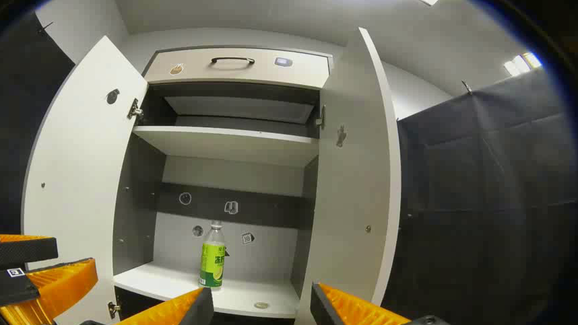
Depth-wise, how much farther is point (420,295) than the bottle at (212,256), in centimeters? Don't guess: give "NOT_FOUND" if it isn't shown.
Answer:
Along the optical axis, point (420,295) is offset behind the bottle at (212,256) by 24.6 cm.
Estimate how far from the lens point (153,259) is. (Unit: centimeters)
Answer:
The estimated depth of point (153,259) from the camera is 53.9 cm.
